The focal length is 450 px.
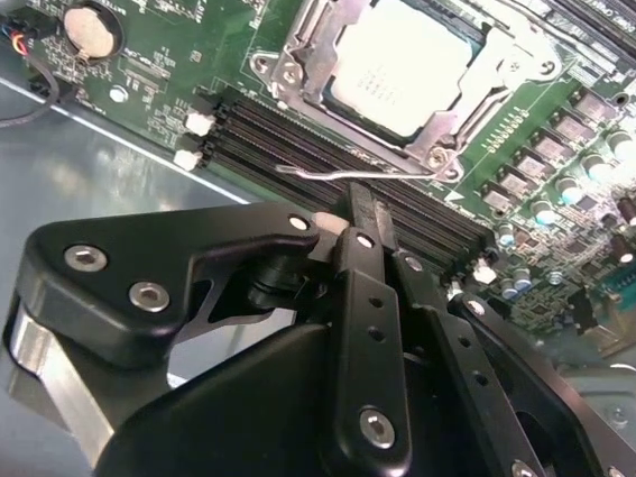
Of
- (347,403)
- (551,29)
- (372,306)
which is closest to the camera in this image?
(347,403)

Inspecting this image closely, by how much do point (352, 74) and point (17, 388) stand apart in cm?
14.3

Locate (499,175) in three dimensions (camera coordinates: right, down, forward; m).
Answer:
(0.080, -0.028, 0.192)

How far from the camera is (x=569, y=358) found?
0.783 feet

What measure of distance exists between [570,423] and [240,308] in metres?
0.075

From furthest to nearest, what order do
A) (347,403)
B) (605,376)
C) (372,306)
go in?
(605,376) > (372,306) > (347,403)

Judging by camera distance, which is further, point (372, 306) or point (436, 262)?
point (436, 262)

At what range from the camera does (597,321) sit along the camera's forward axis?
0.213 m

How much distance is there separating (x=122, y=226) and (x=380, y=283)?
5.4 centimetres

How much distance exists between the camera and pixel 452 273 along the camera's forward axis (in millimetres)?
227

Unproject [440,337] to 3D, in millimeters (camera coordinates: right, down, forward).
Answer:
(26, 21, 92)

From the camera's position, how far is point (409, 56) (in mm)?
161

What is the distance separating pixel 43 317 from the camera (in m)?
0.069

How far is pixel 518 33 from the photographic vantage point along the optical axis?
153 mm

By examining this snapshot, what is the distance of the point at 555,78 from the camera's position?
16.4cm

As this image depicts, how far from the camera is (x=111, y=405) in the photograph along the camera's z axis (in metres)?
0.064

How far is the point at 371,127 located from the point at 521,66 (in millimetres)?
61

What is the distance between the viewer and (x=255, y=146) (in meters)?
0.205

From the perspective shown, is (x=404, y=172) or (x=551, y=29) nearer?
(x=551, y=29)

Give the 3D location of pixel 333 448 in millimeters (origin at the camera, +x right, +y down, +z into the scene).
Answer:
(2, 28, 60)

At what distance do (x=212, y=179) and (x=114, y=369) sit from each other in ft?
0.526

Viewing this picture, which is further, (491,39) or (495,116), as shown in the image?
(495,116)
